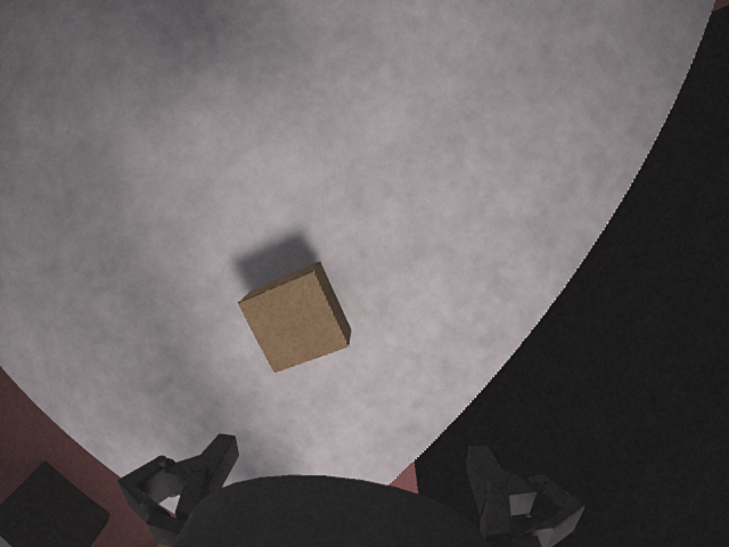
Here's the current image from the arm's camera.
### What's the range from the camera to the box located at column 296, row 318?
11.8 in

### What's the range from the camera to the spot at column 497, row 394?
32.7 in

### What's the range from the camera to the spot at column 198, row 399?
14.5 in

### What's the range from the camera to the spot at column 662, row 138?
28.0 in

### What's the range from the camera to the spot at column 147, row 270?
13.2 in

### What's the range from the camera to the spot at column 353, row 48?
11.2 in

